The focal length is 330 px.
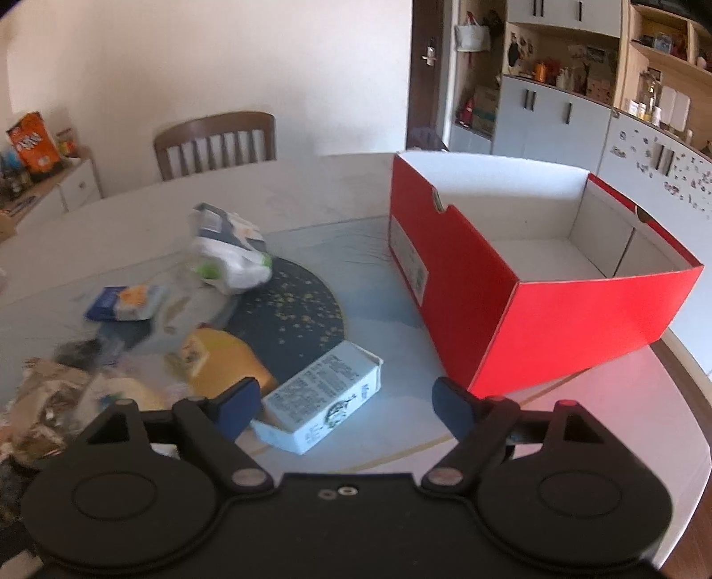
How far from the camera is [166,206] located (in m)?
0.466

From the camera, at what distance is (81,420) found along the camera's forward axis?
156mm

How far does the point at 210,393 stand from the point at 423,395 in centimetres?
14.3

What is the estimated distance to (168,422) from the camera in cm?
7.9

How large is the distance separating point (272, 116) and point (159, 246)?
86.6cm

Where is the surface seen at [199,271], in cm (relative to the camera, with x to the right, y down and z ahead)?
(-14.1, -3.2, 29.2)

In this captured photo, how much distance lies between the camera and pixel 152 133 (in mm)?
955

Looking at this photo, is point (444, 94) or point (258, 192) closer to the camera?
point (258, 192)

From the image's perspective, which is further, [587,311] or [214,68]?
[214,68]

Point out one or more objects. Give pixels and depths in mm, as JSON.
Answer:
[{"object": "pale-blue milk carton", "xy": [322, 403], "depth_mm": 184}]

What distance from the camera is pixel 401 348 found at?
25.8 centimetres

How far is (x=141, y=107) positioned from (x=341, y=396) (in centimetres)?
127.2

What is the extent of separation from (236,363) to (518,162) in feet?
1.141

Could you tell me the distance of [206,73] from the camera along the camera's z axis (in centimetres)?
88.5

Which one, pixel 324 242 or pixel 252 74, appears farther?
pixel 252 74

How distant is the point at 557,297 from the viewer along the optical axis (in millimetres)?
152

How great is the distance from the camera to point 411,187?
0.267m

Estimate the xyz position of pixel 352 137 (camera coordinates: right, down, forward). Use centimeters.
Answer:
(1.7, -68.2, 123.4)
